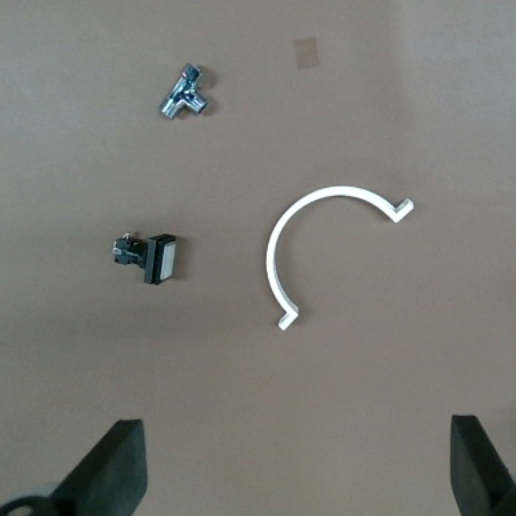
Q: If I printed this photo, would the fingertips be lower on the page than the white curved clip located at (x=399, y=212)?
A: yes
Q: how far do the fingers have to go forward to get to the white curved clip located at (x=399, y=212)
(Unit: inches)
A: around 15.3 inches
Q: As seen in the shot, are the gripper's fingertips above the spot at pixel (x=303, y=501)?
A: yes
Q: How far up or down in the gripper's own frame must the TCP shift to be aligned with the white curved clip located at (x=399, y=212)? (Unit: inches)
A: up by 1.9 inches
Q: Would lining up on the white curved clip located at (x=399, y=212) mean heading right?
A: yes
